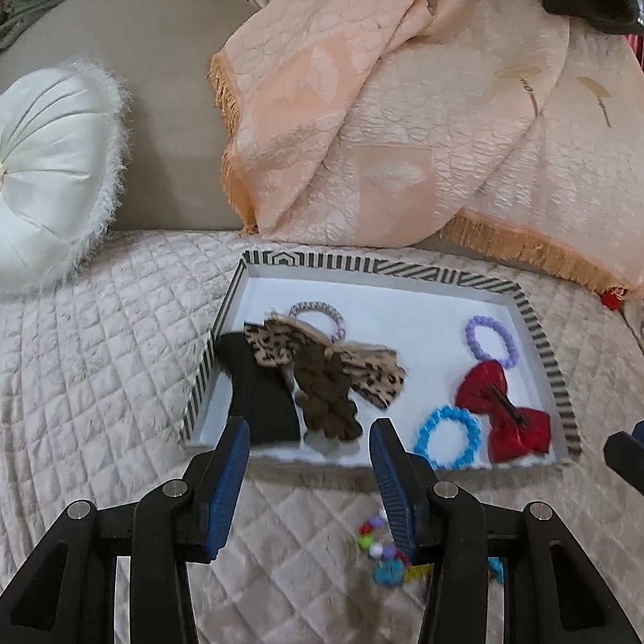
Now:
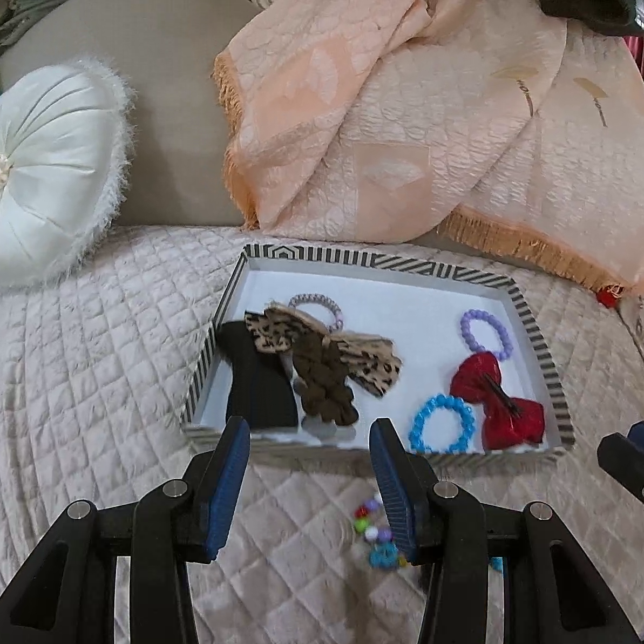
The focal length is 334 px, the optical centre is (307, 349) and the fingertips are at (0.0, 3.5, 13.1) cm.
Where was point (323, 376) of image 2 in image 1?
[325, 390]
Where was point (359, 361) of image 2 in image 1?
[362, 373]
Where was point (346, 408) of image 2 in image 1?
[350, 423]
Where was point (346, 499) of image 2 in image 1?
[349, 516]
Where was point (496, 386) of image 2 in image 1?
[503, 396]
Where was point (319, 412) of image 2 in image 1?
[321, 427]
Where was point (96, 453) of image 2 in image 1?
[94, 468]
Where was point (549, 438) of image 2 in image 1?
[555, 447]
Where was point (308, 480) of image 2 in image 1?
[311, 496]
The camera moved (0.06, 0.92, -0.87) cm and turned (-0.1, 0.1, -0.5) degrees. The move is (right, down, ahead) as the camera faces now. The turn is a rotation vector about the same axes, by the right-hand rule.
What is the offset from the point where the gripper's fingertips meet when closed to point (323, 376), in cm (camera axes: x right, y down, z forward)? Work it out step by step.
In image 1: (325, 390)
Lens distortion: small
With the camera's turn undone = (325, 390) rotated by (0.1, -0.1, 0.5) degrees = (324, 390)
Shift in y = 390 − 376 = 14 px
Pixels from centre = 390 − 349 = 41 px
Depth = (focal length × move down − pixels from centre × move ahead) ÷ shift = (334 × 0.92 − 41 × (-0.87)) ÷ 14 = (307.28 − (-35.67)) ÷ 14 = 342.95 ÷ 14 = 24.5 cm
Right of the camera = (x − centre x) × depth ÷ focal length = (323 − 307) × 24.5 ÷ 334 = 1.2 cm
Down from the camera = (y − centre y) × depth ÷ focal length = (376 − 349) × 24.5 ÷ 334 = 2.0 cm
Offset = (right, down, depth) − fingertips = (1.2, 2.0, 24.5) − (0.0, 3.5, 13.1) = (1.2, -1.5, 11.4) cm
Between the fingers? no
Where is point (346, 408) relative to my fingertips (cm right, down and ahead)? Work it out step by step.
In image 1: (350, 423)
Lens distortion: small
With the camera's turn undone = (350, 423) rotated by (0.1, -0.1, 0.5) degrees = (349, 423)
Shift in y = 423 − 408 = 15 px
Pixels from centre = 423 − 349 = 74 px
Depth = (focal length × move down − pixels from centre × move ahead) ÷ shift = (334 × 0.92 − 74 × (-0.87)) ÷ 15 = (307.28 − (-64.38)) ÷ 15 = 371.66 ÷ 15 = 24.8 cm
Right of the camera = (x − centre x) × depth ÷ focal length = (346 − 307) × 24.8 ÷ 334 = 2.9 cm
Down from the camera = (y − centre y) × depth ÷ focal length = (408 − 349) × 24.8 ÷ 334 = 4.4 cm
Offset = (right, down, depth) − fingertips = (2.9, 4.4, 24.8) − (0.0, 3.5, 13.1) = (2.9, 0.9, 11.7) cm
Between the fingers? no
